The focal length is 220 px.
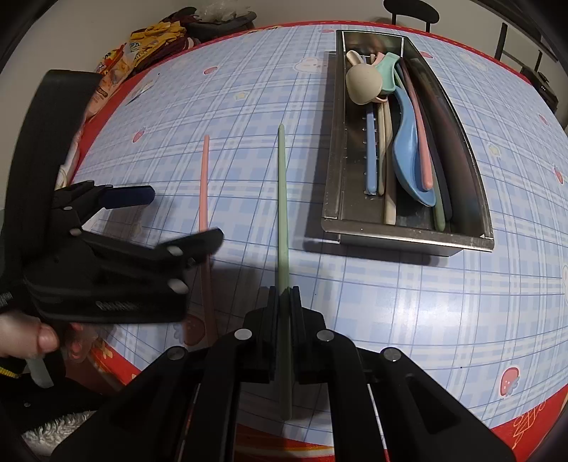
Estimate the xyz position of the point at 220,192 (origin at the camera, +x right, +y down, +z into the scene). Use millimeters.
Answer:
(-50, -36, 171)

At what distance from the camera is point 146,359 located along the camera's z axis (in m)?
0.14

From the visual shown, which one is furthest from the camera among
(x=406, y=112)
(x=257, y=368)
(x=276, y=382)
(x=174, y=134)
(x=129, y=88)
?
(x=129, y=88)

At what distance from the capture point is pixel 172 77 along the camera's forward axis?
0.32 metres

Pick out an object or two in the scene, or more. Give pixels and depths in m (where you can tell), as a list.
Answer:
- pink chopstick (204, 184): 0.178 m
- green chopstick (282, 199): 0.155 m
- plaid tablecloth (391, 302): 0.116 m
- steel tray (476, 184)

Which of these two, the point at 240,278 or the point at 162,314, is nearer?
the point at 162,314

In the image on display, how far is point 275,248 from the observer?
0.472 feet

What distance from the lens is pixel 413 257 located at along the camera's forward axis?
120mm

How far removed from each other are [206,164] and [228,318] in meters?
0.14

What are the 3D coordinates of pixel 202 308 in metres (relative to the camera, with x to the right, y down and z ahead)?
(-0.056, 0.051, 0.141)

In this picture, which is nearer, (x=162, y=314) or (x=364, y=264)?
(x=162, y=314)

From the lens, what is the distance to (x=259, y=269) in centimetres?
14.2

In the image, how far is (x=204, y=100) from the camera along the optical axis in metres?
0.23

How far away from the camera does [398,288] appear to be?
117 millimetres

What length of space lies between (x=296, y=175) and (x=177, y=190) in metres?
0.11

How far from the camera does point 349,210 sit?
0.459 feet

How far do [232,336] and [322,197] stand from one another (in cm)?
10.9

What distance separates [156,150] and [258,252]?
195 mm
